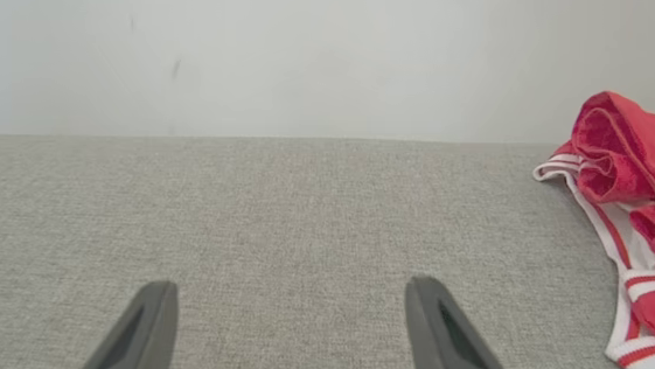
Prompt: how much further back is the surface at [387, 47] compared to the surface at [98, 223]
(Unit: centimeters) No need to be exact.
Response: 25

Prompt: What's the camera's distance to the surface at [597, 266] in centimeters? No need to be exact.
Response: 23

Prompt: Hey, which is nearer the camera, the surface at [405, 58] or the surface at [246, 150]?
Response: surface at [246, 150]

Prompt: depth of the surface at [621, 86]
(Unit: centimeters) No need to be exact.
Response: 50

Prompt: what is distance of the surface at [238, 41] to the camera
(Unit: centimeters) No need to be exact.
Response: 50

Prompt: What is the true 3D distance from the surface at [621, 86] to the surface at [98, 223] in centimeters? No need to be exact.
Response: 44

